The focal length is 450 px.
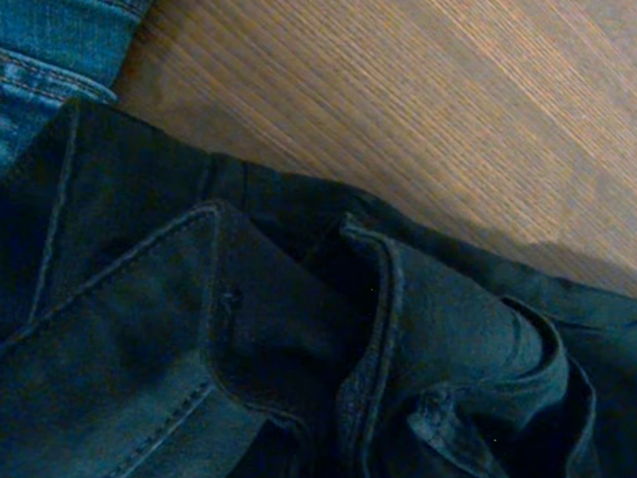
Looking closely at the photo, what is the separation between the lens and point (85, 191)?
14.3 centimetres

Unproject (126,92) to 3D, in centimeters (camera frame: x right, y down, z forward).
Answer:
(-7.1, -5.5, 16.9)

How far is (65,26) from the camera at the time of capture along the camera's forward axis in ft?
0.480

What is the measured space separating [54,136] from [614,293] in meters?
0.255

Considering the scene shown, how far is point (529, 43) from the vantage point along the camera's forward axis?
22.0cm

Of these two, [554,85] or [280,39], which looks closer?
[280,39]

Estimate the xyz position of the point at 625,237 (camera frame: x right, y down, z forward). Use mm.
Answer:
(164, -1, 227)

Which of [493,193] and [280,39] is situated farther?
[493,193]

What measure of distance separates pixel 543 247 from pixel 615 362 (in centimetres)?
7.6

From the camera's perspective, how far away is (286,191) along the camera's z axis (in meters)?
0.173

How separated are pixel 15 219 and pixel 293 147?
9.9 cm

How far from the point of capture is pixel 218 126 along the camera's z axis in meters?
0.177

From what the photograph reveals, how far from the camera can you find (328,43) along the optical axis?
0.191 metres

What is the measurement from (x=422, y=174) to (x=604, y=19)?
0.147 meters

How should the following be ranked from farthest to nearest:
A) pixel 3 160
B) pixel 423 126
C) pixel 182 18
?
pixel 423 126 → pixel 182 18 → pixel 3 160

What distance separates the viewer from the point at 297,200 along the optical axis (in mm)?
173

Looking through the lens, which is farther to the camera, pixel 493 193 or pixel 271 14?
pixel 493 193

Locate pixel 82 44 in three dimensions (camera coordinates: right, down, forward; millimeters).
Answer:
(-77, -64, 149)

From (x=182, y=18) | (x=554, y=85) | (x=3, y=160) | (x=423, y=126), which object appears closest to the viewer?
(x=3, y=160)

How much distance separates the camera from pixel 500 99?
212mm

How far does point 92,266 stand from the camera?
0.142 metres

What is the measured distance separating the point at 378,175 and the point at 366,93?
0.036 metres

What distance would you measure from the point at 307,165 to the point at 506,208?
0.099 metres
